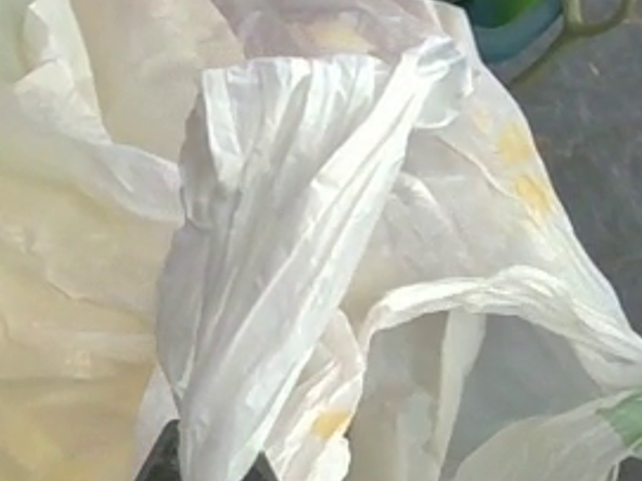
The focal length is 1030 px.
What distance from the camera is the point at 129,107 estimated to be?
29.8 cm

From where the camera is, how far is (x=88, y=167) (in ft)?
0.838

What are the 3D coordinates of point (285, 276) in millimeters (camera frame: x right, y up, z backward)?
(-4, -4, -109)

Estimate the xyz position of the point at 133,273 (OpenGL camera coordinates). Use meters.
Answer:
(-0.046, -0.008, -0.248)

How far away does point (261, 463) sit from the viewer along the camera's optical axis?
0.396 ft

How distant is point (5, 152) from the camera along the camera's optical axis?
0.256 meters

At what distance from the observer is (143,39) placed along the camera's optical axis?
314 millimetres

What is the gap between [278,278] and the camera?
10.9 centimetres

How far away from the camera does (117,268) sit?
0.814 ft

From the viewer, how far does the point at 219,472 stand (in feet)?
0.373

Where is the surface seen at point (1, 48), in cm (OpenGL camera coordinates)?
(-8.9, 5.3, -28.1)

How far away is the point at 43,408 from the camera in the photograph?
0.797ft
